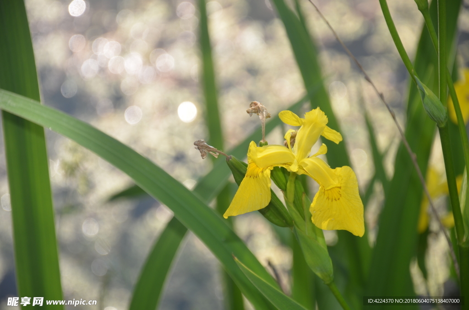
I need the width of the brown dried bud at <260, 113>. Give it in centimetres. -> Something like 1.2 centimetres.
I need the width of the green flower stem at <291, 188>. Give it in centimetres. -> Something like 0.4 centimetres.
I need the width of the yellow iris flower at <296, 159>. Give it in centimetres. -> Something like 6.9 centimetres.
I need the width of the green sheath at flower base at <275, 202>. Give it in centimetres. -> Something like 1.4 centimetres.
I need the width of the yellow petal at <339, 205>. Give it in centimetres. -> Something like 3.4 centimetres.
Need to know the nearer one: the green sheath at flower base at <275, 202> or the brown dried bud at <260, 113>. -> I'd say the green sheath at flower base.
